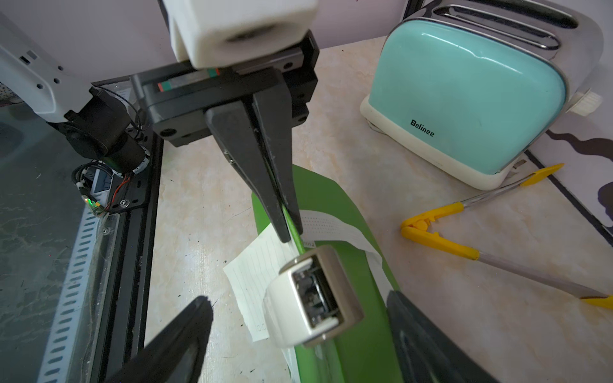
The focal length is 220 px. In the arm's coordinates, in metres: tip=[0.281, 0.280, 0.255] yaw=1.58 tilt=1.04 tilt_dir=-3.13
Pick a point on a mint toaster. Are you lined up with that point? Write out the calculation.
Mint toaster: at (484, 67)
Spot straight below the gripper: (300, 307)
Error right in the image ≈ 0.234 m
Error up in the image ≈ 0.261 m
Image right, in the arm's axes = (cos(yaw), sin(yaw)) = (cos(1.58), sin(1.58)) = (-0.009, 1.000)
Image up, in the arm's axes = (-sin(yaw), cos(yaw)) = (-1.000, -0.009)
Move = error right × image right + error up × image up = 0.234 × (-0.009, 1.000) + 0.261 × (-1.000, -0.009) = (-0.263, 0.232) m
Goal = tip + move = (0.281, 0.280) + (-0.263, 0.232) = (0.018, 0.512) m
Length of the move = √((-0.263)² + 0.232²) = 0.351 m
Lined up (within 0.02 m)? 0.351 ≥ 0.02, so no
